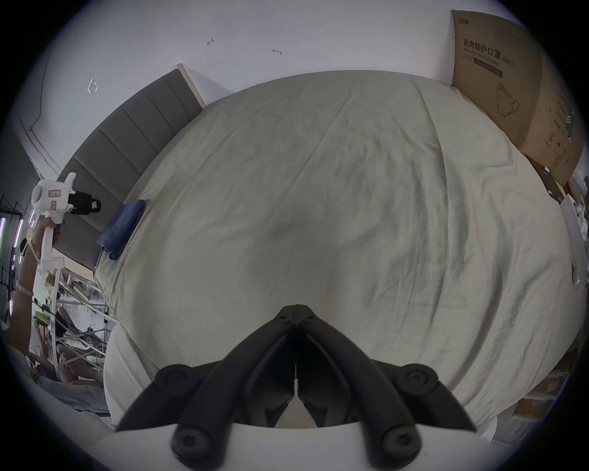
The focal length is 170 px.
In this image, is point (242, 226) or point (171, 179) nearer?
point (242, 226)

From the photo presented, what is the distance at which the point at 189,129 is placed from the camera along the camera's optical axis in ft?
2.041

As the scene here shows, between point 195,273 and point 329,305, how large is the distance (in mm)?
186

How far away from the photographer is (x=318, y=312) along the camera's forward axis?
0.530 feet

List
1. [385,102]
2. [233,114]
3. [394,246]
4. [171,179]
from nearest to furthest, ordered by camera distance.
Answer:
[394,246] < [385,102] < [171,179] < [233,114]

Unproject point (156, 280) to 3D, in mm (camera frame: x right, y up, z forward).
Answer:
(-242, -78, 237)

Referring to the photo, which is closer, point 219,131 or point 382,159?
point 382,159

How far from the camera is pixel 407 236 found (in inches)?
6.77

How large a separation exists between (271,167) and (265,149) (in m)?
0.066

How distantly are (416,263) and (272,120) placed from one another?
0.435 m

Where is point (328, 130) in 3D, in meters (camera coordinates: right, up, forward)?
(0.067, 0.208, 0.300)

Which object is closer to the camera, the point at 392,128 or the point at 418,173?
the point at 418,173

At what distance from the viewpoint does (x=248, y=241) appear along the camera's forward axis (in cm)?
22.3

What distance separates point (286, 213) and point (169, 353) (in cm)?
26.8

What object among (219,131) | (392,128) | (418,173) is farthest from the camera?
(219,131)

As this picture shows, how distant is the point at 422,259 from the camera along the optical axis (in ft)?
0.510

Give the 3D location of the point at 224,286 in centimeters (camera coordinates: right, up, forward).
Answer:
(-8.8, -6.3, 20.2)

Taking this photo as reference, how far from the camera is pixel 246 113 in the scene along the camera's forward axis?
0.470 m

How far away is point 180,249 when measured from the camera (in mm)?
252

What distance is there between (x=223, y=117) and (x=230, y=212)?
52.0 centimetres

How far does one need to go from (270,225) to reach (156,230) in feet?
0.904

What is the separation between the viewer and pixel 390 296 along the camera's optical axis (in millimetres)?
150

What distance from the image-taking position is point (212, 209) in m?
0.273
